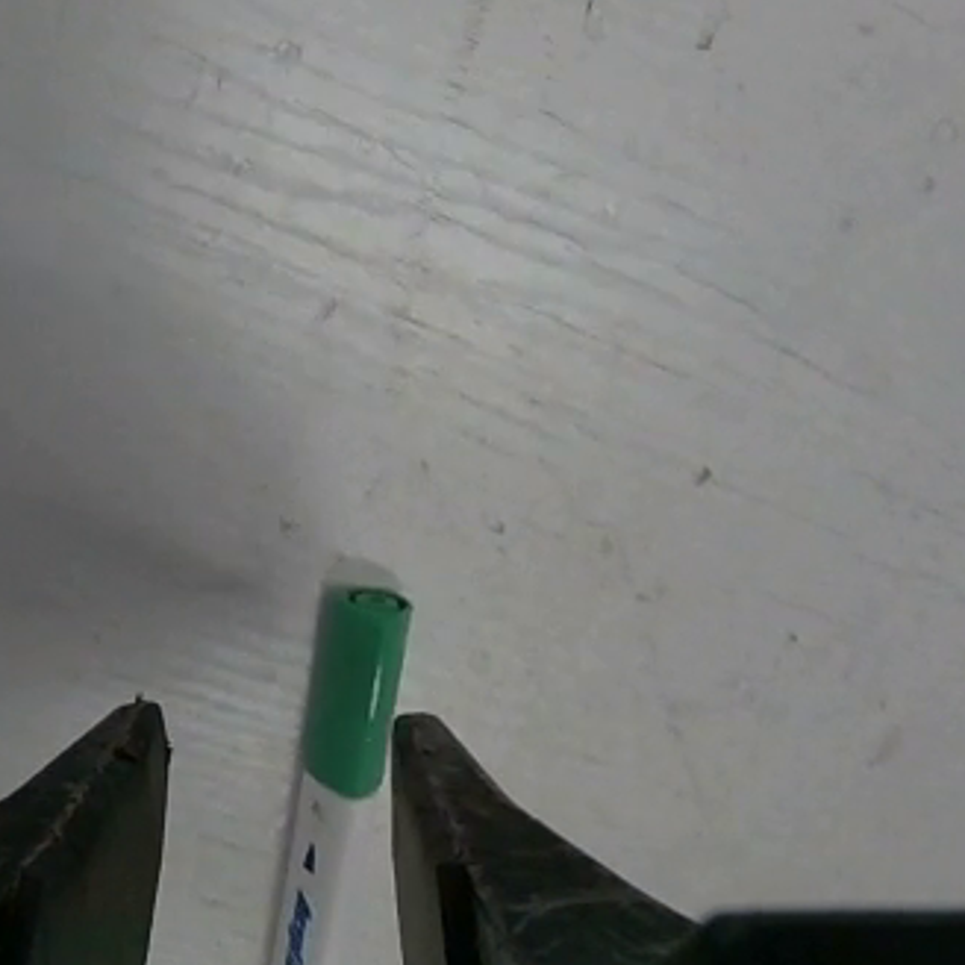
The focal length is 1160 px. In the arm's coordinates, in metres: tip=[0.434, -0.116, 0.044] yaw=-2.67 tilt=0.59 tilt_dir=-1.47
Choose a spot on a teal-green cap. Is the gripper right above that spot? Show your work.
Teal-green cap: at (360, 619)
Where the gripper would land: (237, 655)
Offset right in the image ≈ 0.018 m
Offset up in the image ≈ 0.007 m
Image right, in the arm's axes = (cos(yaw), sin(yaw)) = (cos(-2.67), sin(-2.67)) = (-0.891, -0.454)
Image up, in the arm's axes = (-sin(yaw), cos(yaw)) = (0.454, -0.891)
Move = offset right × image right + offset up × image up = 0.018 × (-0.891, -0.454) + 0.007 × (0.454, -0.891) = (-0.013, -0.014) m
Goal = tip + move = (0.434, -0.116) + (-0.013, -0.014) = (0.421, -0.130) m
Distance to move = √((-0.013)² + (-0.014)²) = 0.019 m
Lined up (within 0.02 m)? 0.019 < 0.02, so yes
